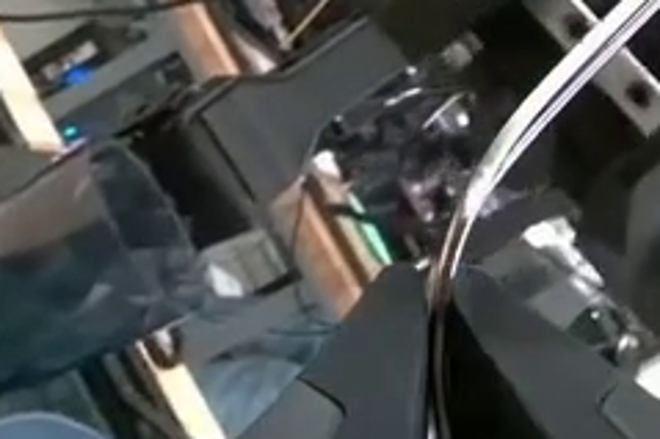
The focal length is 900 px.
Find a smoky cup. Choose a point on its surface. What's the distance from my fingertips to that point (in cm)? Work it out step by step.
Where the fingertips would meet: at (430, 308), depth ≈ 11.0 cm
Smoky cup: at (51, 296), depth ≈ 36.1 cm
Forward = object depth − fingertip depth = 36.1 − 11.0 = 25.1 cm
Right of the fingertips ≈ -13.0 cm
Down from the fingertips ≈ 4.0 cm
Total distance = √(forward² + right² + down²) = √(25.1² + (-13.0)² + 4.0²) = 28.5 cm
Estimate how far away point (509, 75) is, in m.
0.21
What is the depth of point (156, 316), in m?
0.37
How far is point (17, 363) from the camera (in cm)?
37.7
